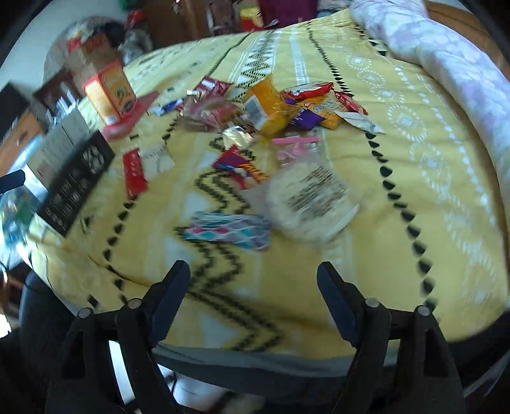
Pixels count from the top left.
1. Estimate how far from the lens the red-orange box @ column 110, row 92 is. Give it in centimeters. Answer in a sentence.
Seen from the camera, the red-orange box @ column 110, row 92 lies at a depth of 26.7 centimeters.
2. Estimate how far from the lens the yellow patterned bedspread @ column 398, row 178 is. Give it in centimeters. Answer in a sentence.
Seen from the camera, the yellow patterned bedspread @ column 398, row 178 lies at a depth of 18.6 centimeters.
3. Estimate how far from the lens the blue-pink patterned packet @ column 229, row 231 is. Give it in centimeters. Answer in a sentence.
Seen from the camera, the blue-pink patterned packet @ column 229, row 231 lies at a depth of 16.7 centimeters.
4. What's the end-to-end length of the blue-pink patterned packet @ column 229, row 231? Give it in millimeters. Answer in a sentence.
Physically, the blue-pink patterned packet @ column 229, row 231 is about 76 millimeters in length.
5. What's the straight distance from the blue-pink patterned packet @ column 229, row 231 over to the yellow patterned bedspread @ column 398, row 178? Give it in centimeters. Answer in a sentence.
The 3D distance between the blue-pink patterned packet @ column 229, row 231 and the yellow patterned bedspread @ column 398, row 178 comes to 20.4 centimeters.
